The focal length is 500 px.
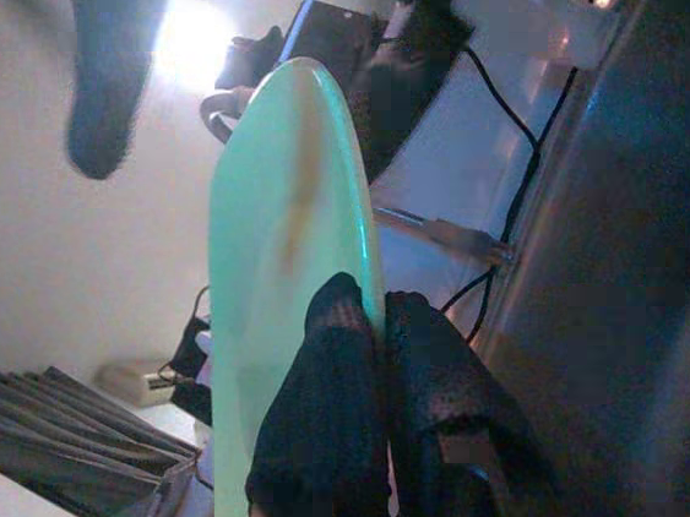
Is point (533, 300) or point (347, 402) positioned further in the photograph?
point (533, 300)

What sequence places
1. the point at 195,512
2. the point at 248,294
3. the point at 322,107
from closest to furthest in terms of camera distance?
the point at 322,107, the point at 248,294, the point at 195,512

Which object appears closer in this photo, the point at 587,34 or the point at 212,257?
the point at 212,257

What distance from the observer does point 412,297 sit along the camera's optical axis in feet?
0.287

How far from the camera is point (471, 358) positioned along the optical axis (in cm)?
7.1

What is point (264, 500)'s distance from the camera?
60 mm

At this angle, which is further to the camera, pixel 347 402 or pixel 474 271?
pixel 474 271

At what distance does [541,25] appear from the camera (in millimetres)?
523

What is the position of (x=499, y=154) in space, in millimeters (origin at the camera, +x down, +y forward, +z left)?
(-124, 607, -186)

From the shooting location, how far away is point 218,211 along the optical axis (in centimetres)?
24.0

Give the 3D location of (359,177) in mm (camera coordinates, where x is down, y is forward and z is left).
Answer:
(-16, 97, -3)

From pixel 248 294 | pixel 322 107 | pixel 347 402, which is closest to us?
pixel 347 402

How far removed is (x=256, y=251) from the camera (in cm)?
21.0

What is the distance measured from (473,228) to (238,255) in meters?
0.375

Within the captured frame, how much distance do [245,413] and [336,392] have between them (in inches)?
6.46

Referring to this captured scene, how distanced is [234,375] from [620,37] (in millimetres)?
475

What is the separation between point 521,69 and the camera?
2.014 feet

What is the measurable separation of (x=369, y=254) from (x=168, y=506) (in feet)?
1.577

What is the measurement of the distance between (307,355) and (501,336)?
0.459 metres

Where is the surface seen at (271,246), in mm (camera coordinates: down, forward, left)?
(-4, 198, 29)

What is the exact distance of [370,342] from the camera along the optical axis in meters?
0.077

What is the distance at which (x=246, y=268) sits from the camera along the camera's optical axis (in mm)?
220
